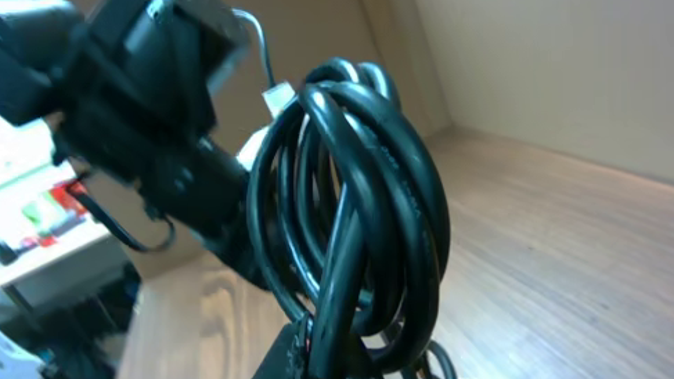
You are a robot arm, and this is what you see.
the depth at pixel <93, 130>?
25 centimeters
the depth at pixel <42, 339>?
216 centimeters
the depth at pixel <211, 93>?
26 centimeters
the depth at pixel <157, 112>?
25 centimeters
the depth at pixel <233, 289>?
78 centimeters
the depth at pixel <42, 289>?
215 centimeters
